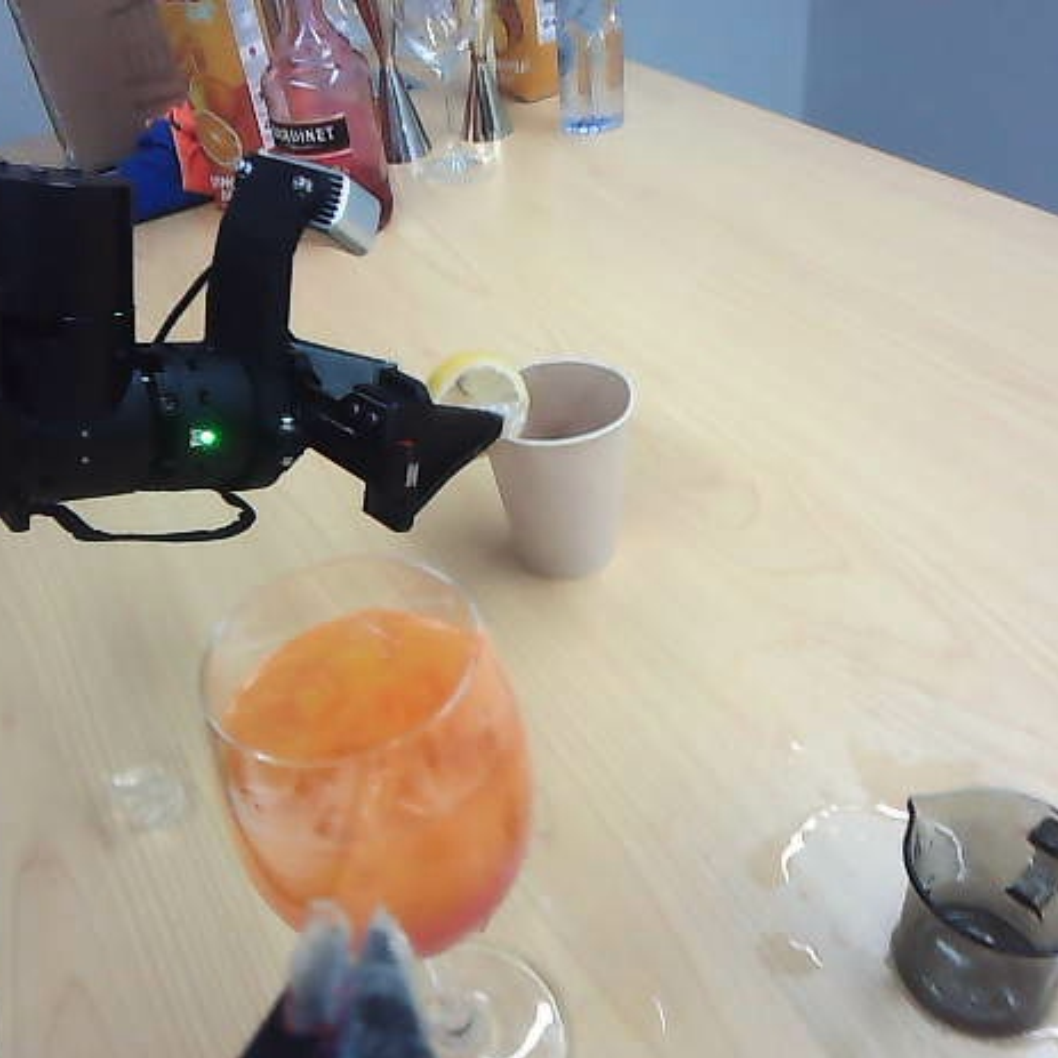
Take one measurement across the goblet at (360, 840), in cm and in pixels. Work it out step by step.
Actual size ~ 6.8 cm
Edges: (243, 860), (530, 812)
Size in pixels = sqrt((530 - 243)**2 + (860 - 812)**2) = 291 px
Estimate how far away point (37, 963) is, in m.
0.407
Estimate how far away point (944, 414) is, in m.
0.591
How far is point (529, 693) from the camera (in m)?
0.475
